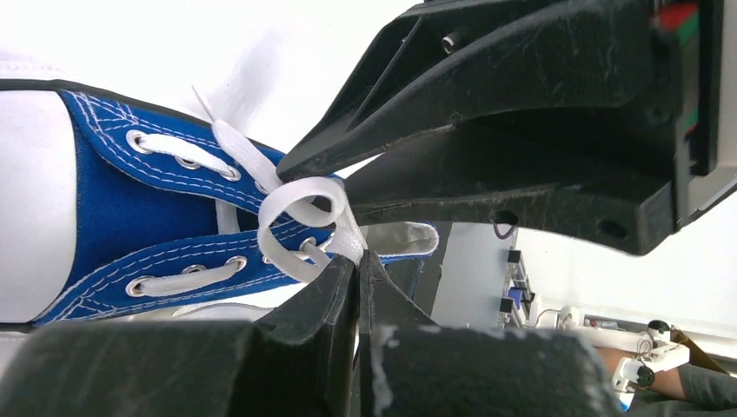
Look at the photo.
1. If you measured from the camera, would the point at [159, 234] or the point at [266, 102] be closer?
The point at [159, 234]
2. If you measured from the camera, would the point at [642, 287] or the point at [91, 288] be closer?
The point at [91, 288]
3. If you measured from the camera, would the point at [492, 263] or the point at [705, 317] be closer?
The point at [492, 263]
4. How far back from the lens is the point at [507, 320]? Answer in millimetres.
Approx. 835 millimeters
